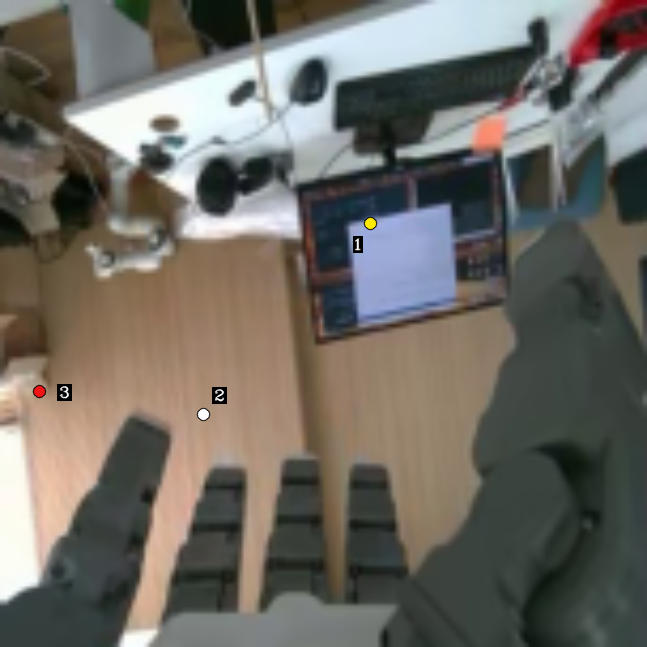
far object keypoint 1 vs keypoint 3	keypoint 3
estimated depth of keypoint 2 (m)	2.65
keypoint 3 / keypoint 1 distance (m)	2.95
